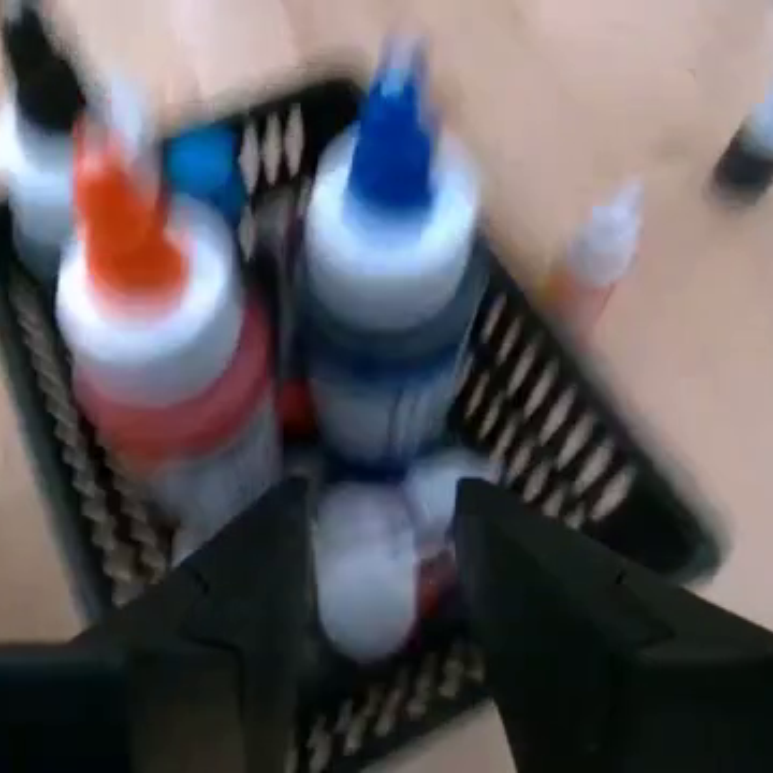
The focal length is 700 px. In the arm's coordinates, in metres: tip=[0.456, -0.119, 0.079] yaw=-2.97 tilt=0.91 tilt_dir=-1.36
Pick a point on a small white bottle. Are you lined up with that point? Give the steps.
Small white bottle: at (351, 613)
Where the gripper would land if lowered vertically: (382, 599)
Offset right in the image ≈ -0.007 m
Offset up in the image ≈ -0.003 m
Image right, in the arm's axes = (cos(yaw), sin(yaw)) = (cos(-2.97), sin(-2.97)) = (-0.985, -0.171)
Image up, in the arm's axes = (-sin(yaw), cos(yaw)) = (0.171, -0.985)
Move = offset right × image right + offset up × image up = -0.007 × (-0.985, -0.171) + (-0.003) × (0.171, -0.985) = (0.006, 0.004) m
Goal = tip + move = (0.456, -0.119) + (0.006, 0.004) = (0.462, -0.115) m
Distance to move = √(0.006² + 0.004²) = 0.007 m
Lined up (within 0.02 m)? 0.007 < 0.02, so yes
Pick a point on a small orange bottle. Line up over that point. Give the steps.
Small orange bottle: at (598, 250)
Where the gripper would land if lowered vertically: (382, 599)
Offset right in the image ≈ 0.061 m
Offset up in the image ≈ 0.086 m
Image right, in the arm's axes = (cos(yaw), sin(yaw)) = (cos(-2.97), sin(-2.97)) = (-0.985, -0.171)
Image up, in the arm's axes = (-sin(yaw), cos(yaw)) = (0.171, -0.985)
Move = offset right × image right + offset up × image up = 0.061 × (-0.985, -0.171) + 0.086 × (0.171, -0.985) = (-0.045, -0.095) m
Goal = tip + move = (0.456, -0.119) + (-0.045, -0.095) = (0.411, -0.214) m
Distance to move = √((-0.045)² + (-0.095)²) = 0.105 m
Lined up already (within 0.02 m)? 0.105 ≥ 0.02, so no
